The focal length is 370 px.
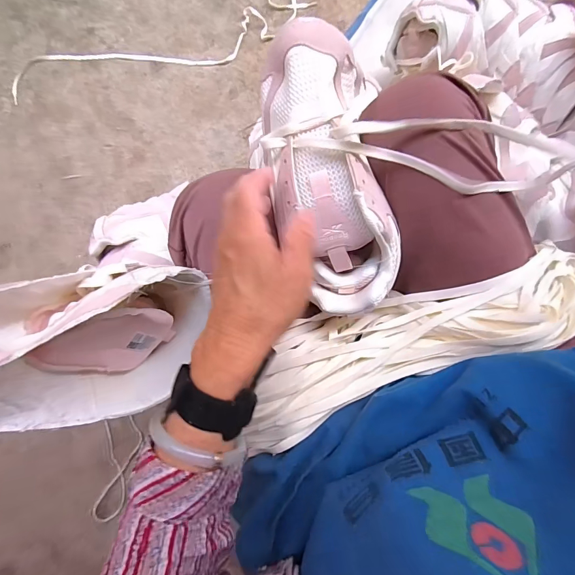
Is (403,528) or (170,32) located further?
(170,32)

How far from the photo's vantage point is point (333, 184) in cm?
30.0

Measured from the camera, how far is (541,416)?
24.8 cm

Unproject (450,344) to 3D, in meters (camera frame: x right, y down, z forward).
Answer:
(0.147, 0.051, 0.324)

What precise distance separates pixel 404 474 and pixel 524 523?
0.069 metres

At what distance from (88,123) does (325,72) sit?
0.716 metres

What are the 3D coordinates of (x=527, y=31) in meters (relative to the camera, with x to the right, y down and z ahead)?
(0.398, -0.424, 0.585)

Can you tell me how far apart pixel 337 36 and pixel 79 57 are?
2.569ft

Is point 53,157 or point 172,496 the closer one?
point 172,496

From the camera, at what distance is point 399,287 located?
14.58 inches

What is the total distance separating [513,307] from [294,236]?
206 millimetres

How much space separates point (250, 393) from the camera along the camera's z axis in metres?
0.254

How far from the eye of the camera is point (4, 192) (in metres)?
0.837

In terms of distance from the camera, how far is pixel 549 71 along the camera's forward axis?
58.9cm

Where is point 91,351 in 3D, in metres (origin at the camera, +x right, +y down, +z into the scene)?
(-0.186, 0.060, 0.355)

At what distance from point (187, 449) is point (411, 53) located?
28.25 inches

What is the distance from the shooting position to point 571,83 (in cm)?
57.8

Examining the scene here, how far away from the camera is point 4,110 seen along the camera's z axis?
2.783 feet

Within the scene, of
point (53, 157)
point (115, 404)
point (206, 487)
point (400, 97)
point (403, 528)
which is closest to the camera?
point (403, 528)

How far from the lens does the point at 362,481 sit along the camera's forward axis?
0.860ft

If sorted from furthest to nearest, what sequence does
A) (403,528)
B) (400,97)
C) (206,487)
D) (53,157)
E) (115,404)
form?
(53,157), (115,404), (400,97), (206,487), (403,528)

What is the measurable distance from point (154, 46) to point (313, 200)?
747 millimetres

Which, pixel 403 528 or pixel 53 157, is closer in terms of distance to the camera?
pixel 403 528
